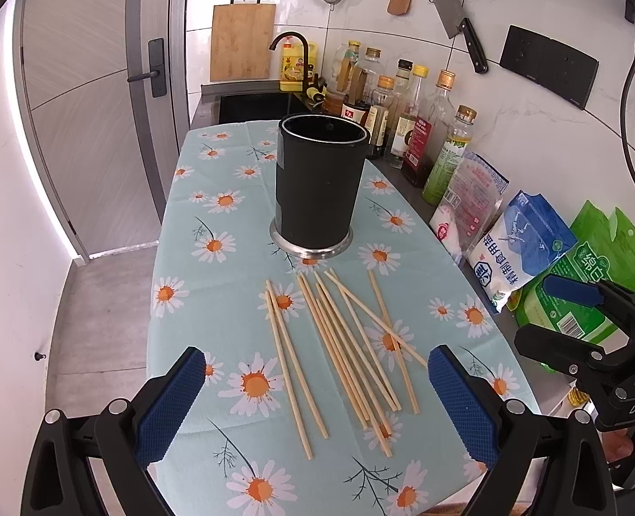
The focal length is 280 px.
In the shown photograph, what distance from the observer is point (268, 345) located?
27.7cm

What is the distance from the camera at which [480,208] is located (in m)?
0.337

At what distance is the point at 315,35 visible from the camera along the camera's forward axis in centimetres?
91.4

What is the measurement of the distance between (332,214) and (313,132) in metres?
0.117

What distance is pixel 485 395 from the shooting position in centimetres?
6.9

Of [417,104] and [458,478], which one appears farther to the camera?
[417,104]

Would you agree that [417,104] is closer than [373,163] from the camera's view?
Yes

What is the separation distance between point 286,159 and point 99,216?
1.521 m

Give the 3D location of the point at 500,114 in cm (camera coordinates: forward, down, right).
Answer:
(34.8, -25.0, 31.0)

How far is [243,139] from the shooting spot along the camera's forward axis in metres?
0.618

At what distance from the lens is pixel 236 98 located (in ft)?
3.178

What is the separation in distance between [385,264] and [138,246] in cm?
163.6

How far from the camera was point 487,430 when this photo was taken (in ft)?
0.189

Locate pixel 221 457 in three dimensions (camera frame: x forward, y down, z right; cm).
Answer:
(18.9, 17.8, -8.7)

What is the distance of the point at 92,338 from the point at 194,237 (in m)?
1.285

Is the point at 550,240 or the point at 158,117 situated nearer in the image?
the point at 550,240

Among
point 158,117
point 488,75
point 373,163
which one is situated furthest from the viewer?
point 158,117

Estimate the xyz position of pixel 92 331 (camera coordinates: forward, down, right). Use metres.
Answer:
(1.068, 0.373, -1.211)

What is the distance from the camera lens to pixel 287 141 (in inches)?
10.84

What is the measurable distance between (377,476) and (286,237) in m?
0.305

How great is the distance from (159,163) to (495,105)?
137.5cm

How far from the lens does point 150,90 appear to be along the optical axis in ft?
2.892

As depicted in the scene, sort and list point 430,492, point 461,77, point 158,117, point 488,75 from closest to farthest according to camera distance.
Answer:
point 430,492 → point 488,75 → point 461,77 → point 158,117
